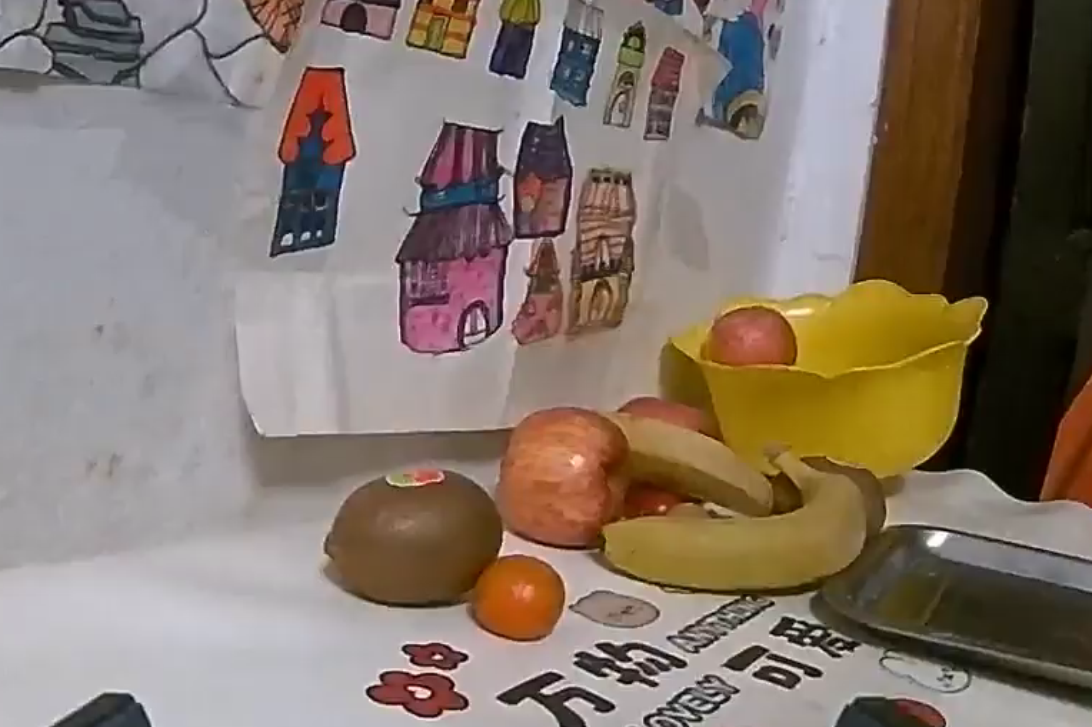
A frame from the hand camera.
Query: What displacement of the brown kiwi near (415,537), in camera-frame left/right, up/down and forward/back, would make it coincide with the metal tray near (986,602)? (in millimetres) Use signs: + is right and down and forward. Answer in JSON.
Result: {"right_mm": 277, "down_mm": 45, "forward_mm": 104}
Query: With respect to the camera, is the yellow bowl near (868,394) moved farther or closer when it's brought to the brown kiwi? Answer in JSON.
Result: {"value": "closer"}
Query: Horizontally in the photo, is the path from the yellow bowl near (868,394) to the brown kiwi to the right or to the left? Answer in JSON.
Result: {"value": "left"}
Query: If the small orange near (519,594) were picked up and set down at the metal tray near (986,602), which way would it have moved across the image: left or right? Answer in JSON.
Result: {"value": "right"}
